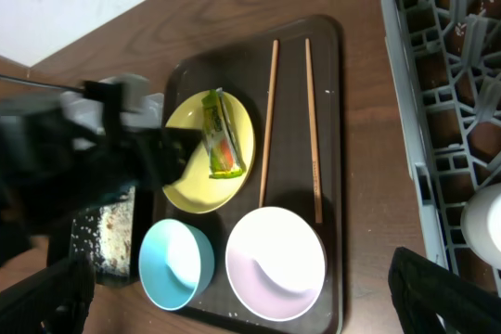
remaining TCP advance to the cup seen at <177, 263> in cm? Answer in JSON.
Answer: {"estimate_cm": 28.0}
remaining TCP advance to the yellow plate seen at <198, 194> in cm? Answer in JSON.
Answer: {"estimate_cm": 32.5}
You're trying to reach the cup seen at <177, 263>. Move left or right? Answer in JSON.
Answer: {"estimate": "left"}
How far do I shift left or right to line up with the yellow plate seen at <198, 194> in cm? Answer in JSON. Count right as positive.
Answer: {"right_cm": -5.9}
